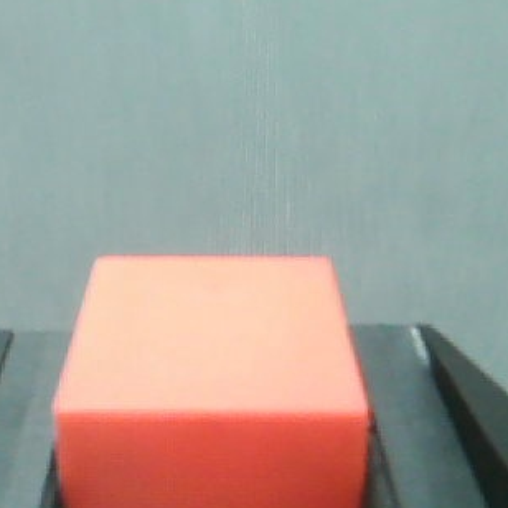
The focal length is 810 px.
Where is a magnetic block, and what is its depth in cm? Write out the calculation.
Pixel: (211, 401)
Endpoints: (56, 420), (368, 420)
Size in the image = 368 − 56 = 312 px
Physical size ≈ 3.4 cm
Distance = focal length × physical size ÷ size in the image = 810 × 3.4 ÷ 312 = 8.8 cm
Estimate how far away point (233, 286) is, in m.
0.107
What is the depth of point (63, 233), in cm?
37.2
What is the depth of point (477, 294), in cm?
32.5
